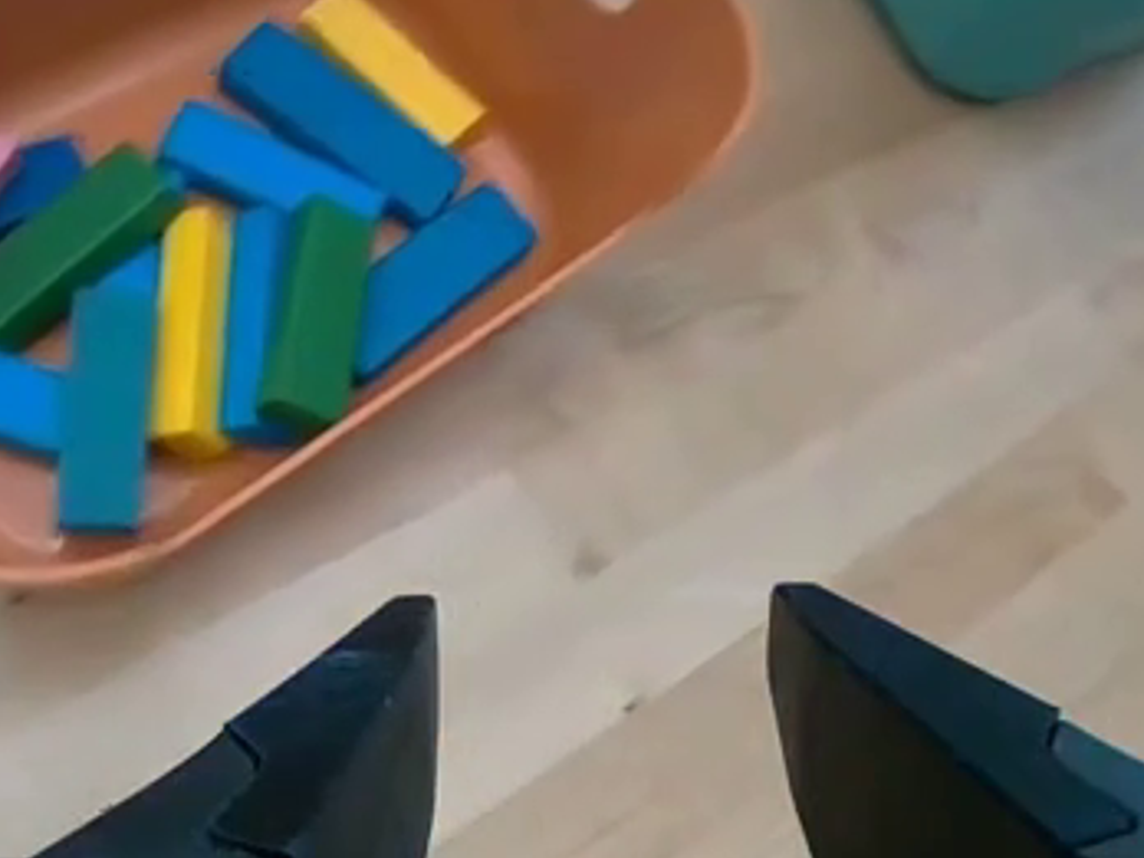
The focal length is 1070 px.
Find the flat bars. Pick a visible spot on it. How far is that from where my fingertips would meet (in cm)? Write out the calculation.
Where the fingertips would meet: pixel (587, 654), depth ≈ 11.0 cm
Flat bars: pixel (202, 277), depth ≈ 32.7 cm
Forward = object depth - fingertip depth = 32.7 - 11.0 = 21.7 cm
Right of the fingertips ≈ -9.8 cm
Down from the fingertips ≈ -7.8 cm
Distance = sqrt(forward^2 + right^2 + down^2) = sqrt(21.7^2 + (-9.8)^2 + (-7.8)^2) = 25.1 cm
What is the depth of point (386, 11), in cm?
40.3
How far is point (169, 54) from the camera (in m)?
0.371
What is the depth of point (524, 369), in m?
0.386
